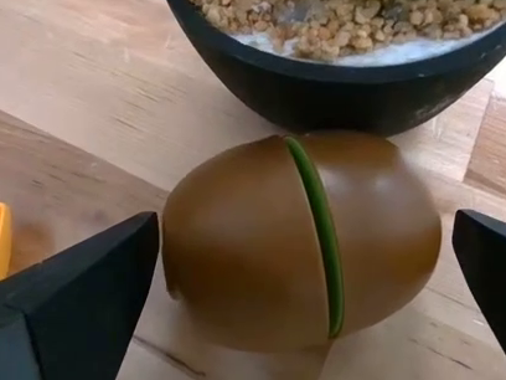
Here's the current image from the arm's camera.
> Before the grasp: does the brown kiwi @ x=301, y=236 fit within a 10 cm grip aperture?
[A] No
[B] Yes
B
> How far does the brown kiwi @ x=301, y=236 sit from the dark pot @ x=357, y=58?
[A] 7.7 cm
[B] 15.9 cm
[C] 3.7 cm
C
